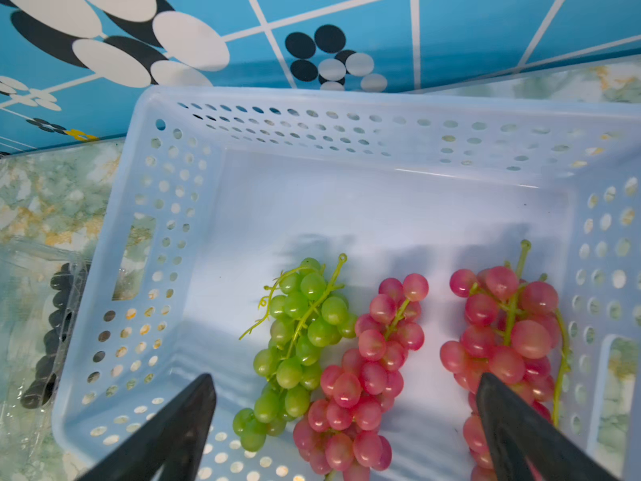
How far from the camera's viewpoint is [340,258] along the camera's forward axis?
222 mm

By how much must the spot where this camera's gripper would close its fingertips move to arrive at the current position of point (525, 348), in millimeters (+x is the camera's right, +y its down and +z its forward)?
(102, 5, 40)

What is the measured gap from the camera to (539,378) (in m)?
0.140

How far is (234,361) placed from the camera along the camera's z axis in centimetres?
25.1

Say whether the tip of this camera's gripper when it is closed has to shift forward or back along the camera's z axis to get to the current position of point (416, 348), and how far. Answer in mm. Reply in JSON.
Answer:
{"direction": "forward", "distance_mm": 85}

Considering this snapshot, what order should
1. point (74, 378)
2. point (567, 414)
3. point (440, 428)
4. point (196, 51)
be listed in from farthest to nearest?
point (196, 51) > point (74, 378) > point (440, 428) > point (567, 414)

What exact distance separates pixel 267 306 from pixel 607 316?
221 millimetres

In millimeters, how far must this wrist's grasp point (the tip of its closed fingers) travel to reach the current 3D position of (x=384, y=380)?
86

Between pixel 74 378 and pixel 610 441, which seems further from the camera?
pixel 74 378

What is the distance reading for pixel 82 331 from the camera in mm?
216

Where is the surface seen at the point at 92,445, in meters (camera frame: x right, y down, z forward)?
(-0.158, 0.133, 0.201)

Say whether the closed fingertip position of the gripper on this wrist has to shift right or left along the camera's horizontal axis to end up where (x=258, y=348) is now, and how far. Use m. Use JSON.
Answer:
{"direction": "left", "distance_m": 0.061}

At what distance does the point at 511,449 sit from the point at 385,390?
0.110 metres

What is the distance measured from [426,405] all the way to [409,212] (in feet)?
0.438

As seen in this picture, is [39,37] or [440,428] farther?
[39,37]

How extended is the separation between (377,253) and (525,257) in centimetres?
10.1

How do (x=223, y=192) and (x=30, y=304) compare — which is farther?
(x=30, y=304)

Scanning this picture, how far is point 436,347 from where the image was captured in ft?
0.628

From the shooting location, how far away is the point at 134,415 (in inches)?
9.18

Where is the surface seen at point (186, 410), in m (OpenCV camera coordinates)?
(-0.041, 0.049, 0.087)

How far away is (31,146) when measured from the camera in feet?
1.406

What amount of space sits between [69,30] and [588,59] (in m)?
0.422

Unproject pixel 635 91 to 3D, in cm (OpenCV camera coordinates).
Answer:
(22.3, -9.9, 17.2)

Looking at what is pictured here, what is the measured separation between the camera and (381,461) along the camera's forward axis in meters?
0.173

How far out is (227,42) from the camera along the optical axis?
230 mm

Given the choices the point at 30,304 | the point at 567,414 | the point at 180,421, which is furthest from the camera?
the point at 30,304

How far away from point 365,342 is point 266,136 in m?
0.173
